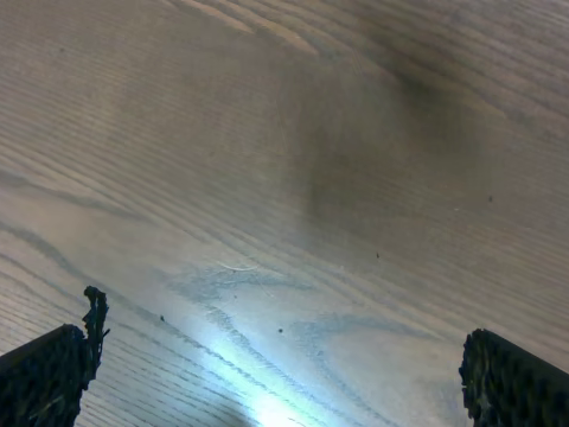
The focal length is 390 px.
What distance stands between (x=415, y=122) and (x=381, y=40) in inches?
2.98

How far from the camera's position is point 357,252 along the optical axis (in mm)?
304

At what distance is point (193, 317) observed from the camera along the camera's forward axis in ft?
1.005

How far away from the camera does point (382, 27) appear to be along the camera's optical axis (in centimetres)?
32.3

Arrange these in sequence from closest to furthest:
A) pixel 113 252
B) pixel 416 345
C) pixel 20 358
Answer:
pixel 20 358, pixel 416 345, pixel 113 252

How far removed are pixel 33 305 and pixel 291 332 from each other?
21.5cm

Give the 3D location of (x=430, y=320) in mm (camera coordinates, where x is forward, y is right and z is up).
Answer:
(295, 112, -82)

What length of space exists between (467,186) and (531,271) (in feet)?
0.260

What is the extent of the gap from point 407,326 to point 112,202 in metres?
0.259

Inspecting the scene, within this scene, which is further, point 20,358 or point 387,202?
point 387,202

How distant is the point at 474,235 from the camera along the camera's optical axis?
30.0 cm

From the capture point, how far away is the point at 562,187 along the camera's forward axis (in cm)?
29.9

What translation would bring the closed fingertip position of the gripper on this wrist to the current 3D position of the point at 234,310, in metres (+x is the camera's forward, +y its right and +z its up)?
(0.210, -0.038, -0.043)

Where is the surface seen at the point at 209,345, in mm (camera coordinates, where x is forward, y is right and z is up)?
(303, -60, -105)

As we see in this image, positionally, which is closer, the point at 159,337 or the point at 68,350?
the point at 68,350

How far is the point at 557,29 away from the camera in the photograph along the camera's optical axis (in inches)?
12.34

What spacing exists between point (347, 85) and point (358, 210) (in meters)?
0.104

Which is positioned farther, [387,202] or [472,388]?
[387,202]

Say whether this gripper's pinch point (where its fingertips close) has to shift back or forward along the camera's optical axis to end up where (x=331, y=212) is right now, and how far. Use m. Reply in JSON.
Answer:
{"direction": "forward", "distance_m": 0.213}

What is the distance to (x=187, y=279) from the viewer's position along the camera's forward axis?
0.310 metres

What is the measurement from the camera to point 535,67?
0.311 meters

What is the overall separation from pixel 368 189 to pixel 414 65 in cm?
11.0

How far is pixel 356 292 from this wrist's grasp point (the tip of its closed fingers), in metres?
0.215

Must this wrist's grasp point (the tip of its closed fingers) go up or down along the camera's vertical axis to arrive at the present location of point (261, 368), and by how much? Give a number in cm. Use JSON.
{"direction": "down", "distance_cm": 8.7}

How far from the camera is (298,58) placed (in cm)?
32.5

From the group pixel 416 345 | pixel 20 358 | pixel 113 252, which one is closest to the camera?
pixel 20 358

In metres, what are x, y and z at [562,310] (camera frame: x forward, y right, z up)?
(0.289, 0.209, -0.073)
